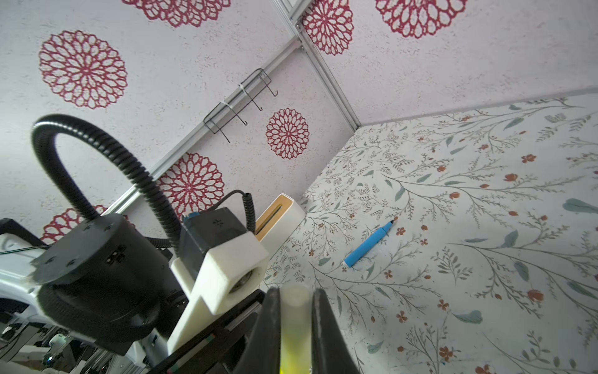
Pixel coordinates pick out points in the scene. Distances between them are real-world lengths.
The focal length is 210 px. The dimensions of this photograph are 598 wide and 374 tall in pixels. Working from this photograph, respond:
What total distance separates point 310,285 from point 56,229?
665 mm

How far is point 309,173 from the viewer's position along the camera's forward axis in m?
0.825

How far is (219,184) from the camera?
69.1cm

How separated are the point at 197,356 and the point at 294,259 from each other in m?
0.408

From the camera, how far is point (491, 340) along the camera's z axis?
0.725 ft

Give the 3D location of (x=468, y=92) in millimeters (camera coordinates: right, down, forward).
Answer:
(404, -198, 492)

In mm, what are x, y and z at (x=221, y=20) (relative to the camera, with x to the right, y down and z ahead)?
(-228, -458, 633)

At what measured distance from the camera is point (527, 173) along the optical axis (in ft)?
1.008

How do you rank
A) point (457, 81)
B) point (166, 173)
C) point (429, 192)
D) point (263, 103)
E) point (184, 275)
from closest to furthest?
point (184, 275), point (429, 192), point (457, 81), point (166, 173), point (263, 103)

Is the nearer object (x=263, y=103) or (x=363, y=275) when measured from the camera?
(x=363, y=275)

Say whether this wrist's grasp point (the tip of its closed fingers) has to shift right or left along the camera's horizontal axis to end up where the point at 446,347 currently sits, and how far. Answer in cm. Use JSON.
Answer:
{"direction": "right", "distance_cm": 17.3}

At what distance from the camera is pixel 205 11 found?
61.3cm

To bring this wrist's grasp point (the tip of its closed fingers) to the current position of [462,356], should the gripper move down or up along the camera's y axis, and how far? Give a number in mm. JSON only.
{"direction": "down", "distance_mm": 128}

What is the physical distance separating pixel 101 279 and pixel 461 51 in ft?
2.171

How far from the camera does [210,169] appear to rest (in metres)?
0.673

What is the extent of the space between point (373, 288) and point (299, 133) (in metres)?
0.568

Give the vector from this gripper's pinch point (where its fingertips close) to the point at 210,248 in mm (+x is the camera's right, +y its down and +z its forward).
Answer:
(-44, -18, 15)

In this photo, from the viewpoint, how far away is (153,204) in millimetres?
122

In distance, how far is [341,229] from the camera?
0.487m

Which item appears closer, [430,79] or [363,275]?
[363,275]

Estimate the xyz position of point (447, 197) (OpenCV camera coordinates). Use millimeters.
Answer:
(264, 26, 365)

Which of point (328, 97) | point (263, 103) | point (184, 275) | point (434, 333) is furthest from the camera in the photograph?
point (328, 97)

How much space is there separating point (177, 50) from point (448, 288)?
79.5 cm

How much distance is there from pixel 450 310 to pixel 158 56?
81.3cm

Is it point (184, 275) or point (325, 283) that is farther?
point (325, 283)

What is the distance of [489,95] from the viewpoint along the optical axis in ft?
1.531

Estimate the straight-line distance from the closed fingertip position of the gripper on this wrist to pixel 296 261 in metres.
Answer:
0.439
